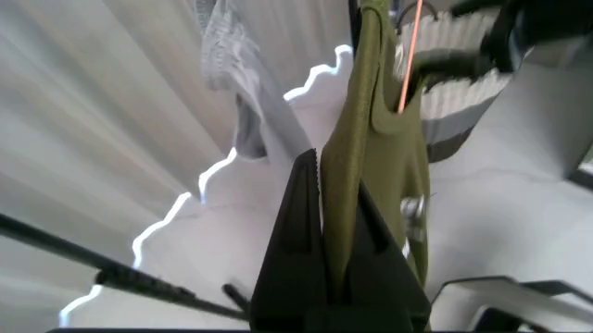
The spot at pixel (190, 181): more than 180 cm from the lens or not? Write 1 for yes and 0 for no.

0

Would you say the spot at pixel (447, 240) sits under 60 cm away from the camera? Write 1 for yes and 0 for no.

0

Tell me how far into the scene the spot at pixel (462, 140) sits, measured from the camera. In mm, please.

1187

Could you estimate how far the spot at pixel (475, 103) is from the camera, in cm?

98.1

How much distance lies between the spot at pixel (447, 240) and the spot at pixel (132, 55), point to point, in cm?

126.1

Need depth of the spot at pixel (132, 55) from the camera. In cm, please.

98.6

